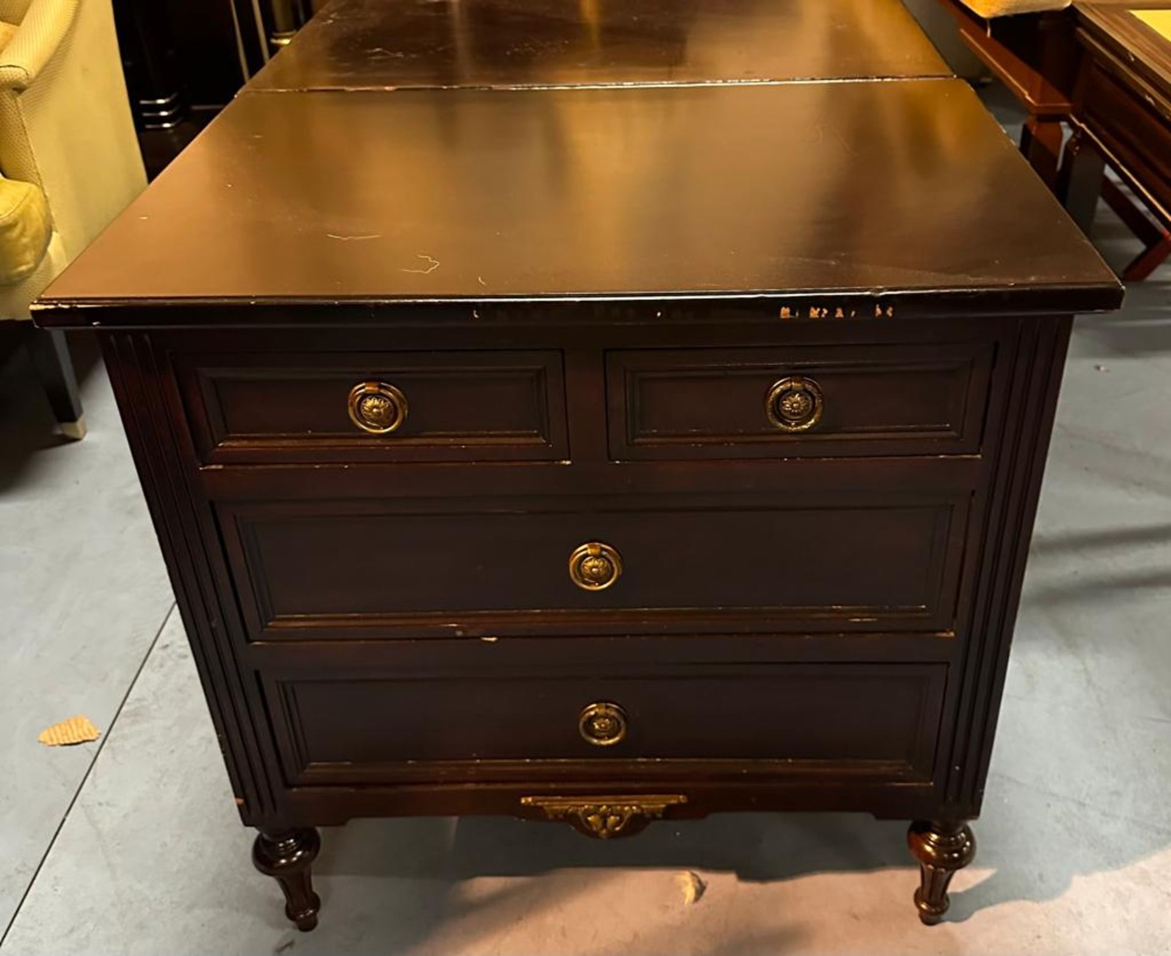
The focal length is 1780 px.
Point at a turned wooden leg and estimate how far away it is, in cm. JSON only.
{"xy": [292, 870], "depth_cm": 171.2}
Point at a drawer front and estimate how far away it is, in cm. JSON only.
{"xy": [560, 567], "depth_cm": 152.3}
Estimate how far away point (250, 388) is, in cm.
142.6
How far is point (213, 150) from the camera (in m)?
1.62
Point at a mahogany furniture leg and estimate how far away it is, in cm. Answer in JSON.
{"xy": [938, 861], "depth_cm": 169.0}
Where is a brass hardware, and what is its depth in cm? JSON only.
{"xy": [605, 812], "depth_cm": 165.2}
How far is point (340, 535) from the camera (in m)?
1.50
